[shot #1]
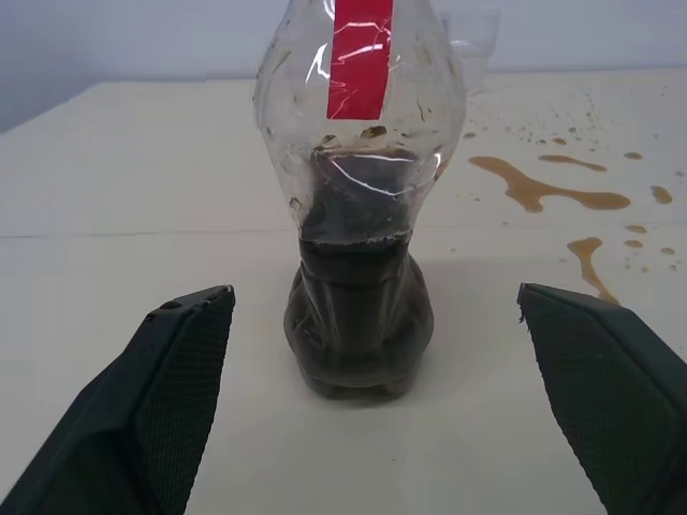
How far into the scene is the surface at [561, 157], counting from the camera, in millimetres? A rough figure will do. about 323 mm
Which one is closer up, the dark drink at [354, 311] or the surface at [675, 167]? the dark drink at [354, 311]
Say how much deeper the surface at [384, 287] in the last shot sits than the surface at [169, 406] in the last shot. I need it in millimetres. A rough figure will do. about 53 mm
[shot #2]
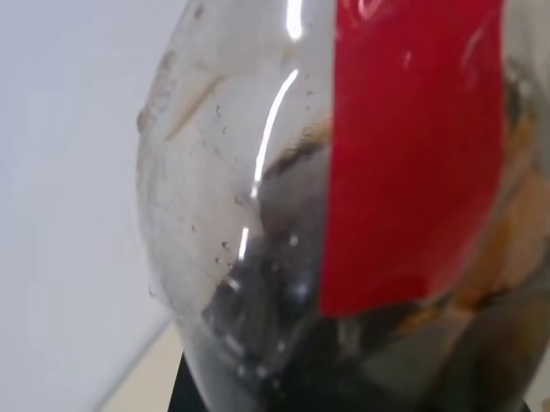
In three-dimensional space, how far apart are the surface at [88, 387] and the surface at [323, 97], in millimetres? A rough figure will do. about 470 mm
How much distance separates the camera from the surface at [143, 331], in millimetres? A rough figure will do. about 504 mm
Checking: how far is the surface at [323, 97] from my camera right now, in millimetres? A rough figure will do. about 210 mm
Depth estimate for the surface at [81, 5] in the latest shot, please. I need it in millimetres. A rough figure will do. about 398 mm
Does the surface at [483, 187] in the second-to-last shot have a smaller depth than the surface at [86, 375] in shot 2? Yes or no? yes
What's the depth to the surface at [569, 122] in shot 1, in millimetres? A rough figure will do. about 387 mm
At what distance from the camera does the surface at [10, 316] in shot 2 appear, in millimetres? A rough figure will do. about 434 mm
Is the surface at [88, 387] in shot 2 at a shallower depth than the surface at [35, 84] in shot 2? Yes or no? no
